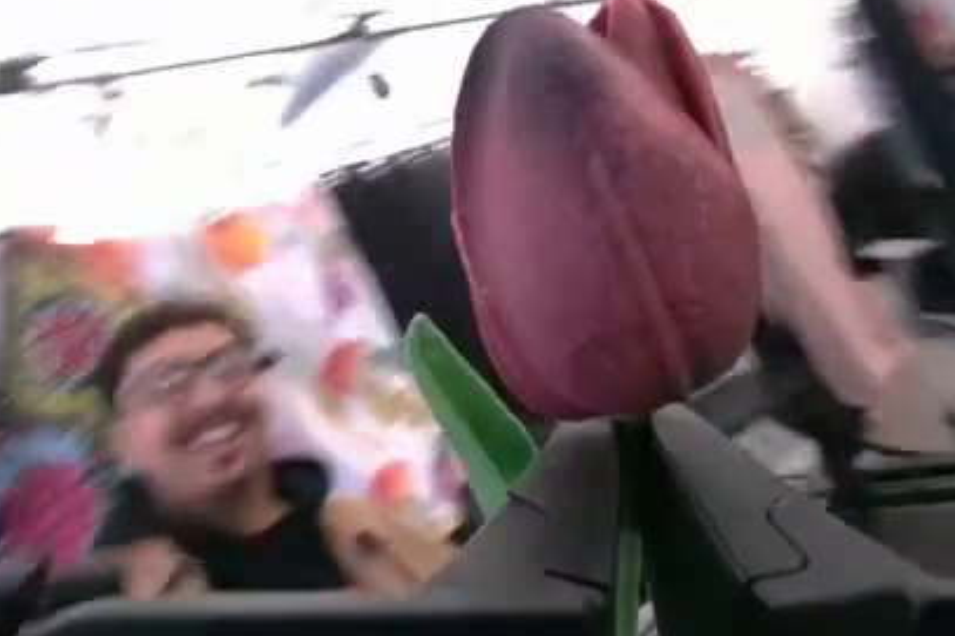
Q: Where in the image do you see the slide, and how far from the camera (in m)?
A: This image doesn't seem to have a slide in it.
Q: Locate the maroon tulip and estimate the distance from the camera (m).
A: (x=601, y=205), 0.09m
